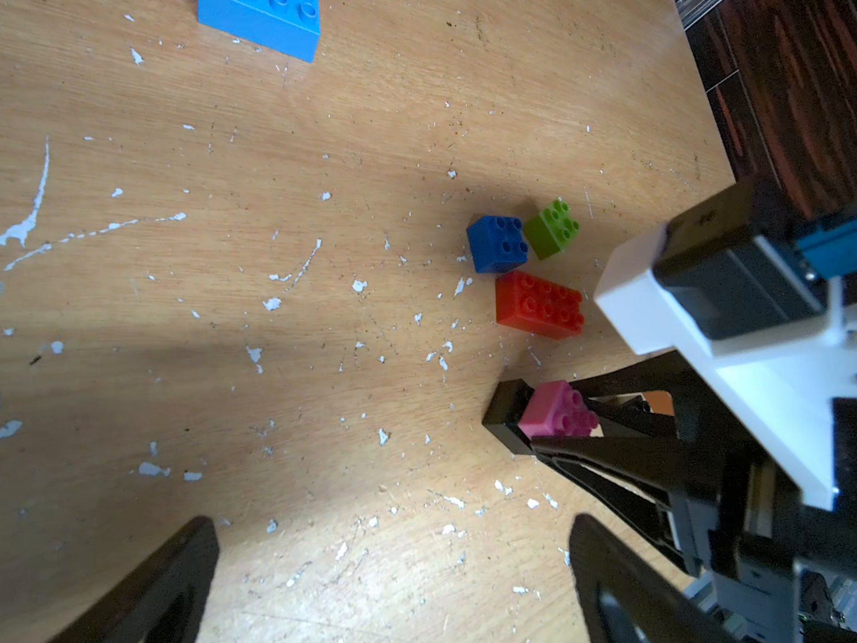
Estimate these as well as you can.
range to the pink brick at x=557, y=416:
18.9 cm
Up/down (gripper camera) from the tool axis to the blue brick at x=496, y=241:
up
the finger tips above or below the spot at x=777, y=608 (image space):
above
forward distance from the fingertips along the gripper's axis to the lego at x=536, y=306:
15.9 cm
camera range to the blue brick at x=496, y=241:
24.2 cm
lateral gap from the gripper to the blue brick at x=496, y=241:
right: 7.5 cm
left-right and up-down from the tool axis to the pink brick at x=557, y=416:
right: 9.0 cm; down: 3.6 cm
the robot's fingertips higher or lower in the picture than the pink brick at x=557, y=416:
lower
